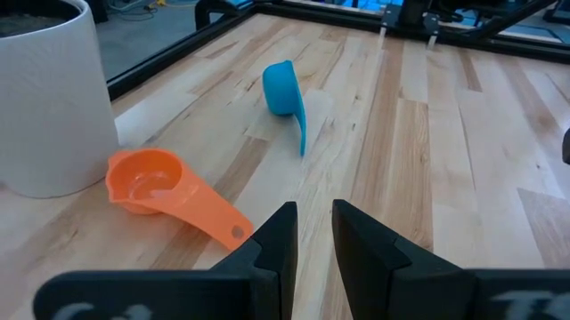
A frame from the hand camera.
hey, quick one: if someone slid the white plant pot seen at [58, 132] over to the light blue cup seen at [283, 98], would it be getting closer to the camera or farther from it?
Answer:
farther
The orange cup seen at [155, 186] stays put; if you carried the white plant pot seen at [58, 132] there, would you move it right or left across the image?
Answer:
right
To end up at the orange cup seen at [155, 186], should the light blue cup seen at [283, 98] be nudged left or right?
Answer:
left
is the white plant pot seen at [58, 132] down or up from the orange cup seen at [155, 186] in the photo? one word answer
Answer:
up
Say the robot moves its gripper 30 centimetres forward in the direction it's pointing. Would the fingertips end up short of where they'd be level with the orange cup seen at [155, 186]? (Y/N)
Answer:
N.
